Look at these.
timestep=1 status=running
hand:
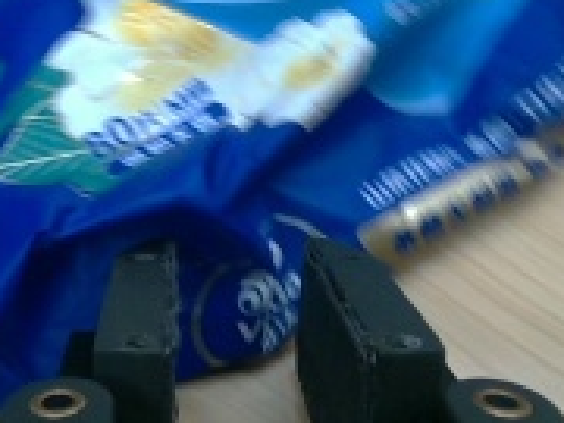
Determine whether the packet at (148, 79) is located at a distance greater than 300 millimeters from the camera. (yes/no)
no

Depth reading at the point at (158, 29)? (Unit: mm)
145 millimeters

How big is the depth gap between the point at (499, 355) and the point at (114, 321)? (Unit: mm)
43 millimeters

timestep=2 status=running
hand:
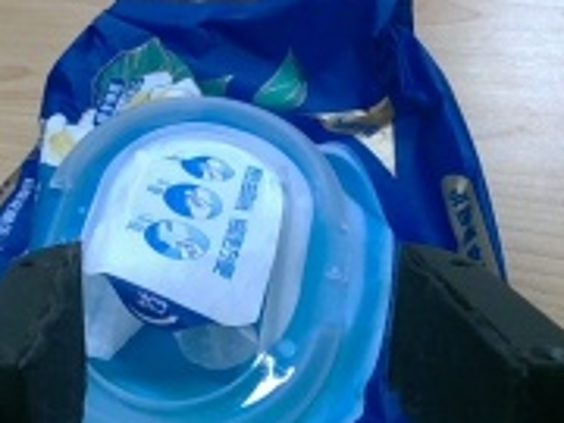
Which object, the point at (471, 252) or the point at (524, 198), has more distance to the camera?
the point at (524, 198)

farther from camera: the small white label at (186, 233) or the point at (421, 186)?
the point at (421, 186)

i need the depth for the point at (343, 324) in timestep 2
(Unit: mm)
162 millimeters

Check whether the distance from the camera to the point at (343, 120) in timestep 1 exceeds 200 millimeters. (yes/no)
no

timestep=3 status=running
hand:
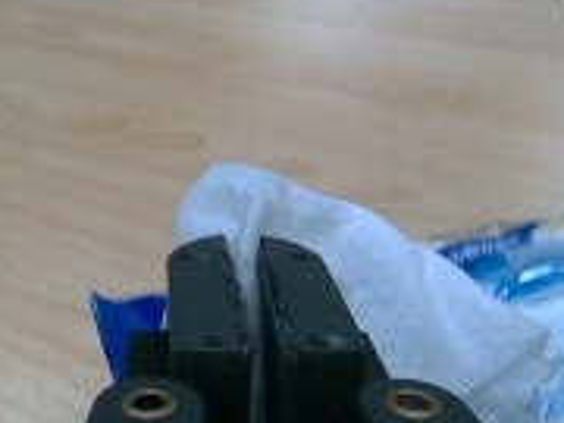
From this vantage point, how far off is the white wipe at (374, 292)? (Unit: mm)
127 millimeters

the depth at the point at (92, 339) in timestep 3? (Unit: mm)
212 millimeters

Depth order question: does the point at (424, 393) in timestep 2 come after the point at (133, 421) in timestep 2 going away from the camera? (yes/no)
no

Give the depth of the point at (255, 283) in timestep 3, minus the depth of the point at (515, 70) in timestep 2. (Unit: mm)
-145 millimeters

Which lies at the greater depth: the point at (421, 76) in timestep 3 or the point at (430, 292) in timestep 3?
the point at (421, 76) in timestep 3

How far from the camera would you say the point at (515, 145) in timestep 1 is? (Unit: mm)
139 millimeters

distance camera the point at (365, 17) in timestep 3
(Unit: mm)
355 millimeters

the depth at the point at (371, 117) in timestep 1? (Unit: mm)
129 millimeters

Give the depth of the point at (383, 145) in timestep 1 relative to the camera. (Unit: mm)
123 millimeters

